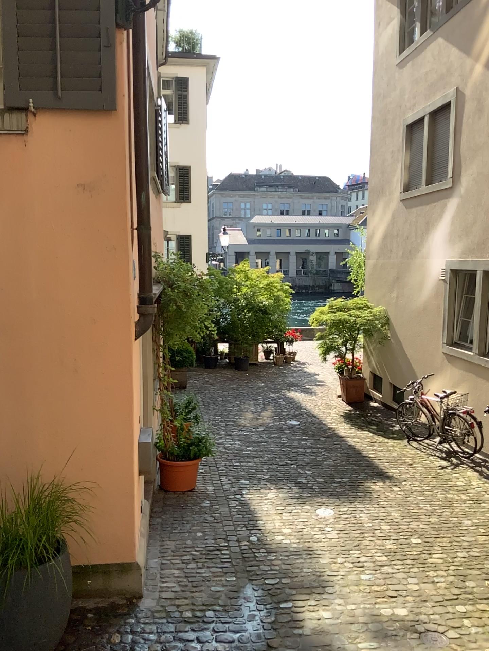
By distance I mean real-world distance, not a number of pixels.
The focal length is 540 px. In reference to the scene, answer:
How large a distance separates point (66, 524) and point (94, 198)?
7.75 ft

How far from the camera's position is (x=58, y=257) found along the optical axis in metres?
3.76

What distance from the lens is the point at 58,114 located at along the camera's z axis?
3.67 metres

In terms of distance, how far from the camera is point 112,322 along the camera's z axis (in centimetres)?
386

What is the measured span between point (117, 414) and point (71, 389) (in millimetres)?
374

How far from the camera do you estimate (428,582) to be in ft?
14.2

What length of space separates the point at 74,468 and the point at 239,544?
69.7 inches

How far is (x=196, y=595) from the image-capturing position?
410 cm

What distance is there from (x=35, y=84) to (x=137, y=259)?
1.33 m

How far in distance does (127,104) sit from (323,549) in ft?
13.0

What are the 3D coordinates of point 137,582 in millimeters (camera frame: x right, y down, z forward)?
(-818, 1962, 4090)

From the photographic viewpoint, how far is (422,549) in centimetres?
481

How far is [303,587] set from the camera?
4234mm

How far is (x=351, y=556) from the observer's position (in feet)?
15.3

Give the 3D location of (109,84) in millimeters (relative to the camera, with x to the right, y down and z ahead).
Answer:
(-912, -1609, 3621)

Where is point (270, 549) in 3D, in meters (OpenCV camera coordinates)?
(0.22, 2.00, 4.78)

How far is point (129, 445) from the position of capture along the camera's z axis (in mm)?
4043

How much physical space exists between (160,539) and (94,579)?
0.94 m
